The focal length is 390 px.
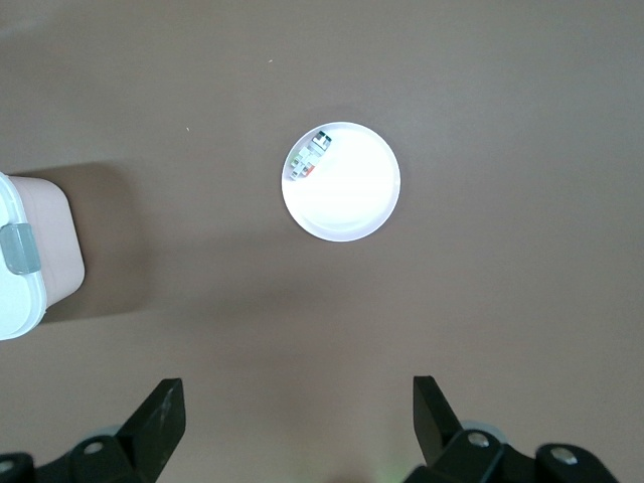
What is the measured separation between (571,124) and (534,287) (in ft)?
0.87

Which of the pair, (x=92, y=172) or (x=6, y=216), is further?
(x=92, y=172)

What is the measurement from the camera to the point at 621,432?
687 mm

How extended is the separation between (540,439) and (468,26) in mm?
710

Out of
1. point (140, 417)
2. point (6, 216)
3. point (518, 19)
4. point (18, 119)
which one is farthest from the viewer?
point (18, 119)

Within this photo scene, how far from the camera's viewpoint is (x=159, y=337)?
2.234 ft

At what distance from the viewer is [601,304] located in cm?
64.8

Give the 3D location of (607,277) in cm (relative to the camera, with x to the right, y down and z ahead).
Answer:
(46.9, 5.7, 63.9)

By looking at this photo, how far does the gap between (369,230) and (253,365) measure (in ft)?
1.03

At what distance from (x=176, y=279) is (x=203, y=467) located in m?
0.37

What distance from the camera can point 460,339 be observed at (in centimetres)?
66.5

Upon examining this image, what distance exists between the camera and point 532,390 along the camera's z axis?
0.68 metres

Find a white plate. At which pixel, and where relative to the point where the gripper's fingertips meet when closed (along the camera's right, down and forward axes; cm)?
[348,191], offset (5.0, -14.2, 46.1)

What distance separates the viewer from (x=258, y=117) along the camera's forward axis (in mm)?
612

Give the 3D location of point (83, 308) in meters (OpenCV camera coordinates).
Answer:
(-0.422, 0.114, 0.676)

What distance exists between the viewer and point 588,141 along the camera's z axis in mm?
604

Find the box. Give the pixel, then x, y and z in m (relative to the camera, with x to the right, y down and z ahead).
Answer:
[20,251], at (-0.390, 0.010, 0.496)

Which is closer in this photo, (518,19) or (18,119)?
(518,19)

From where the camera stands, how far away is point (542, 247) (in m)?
0.63
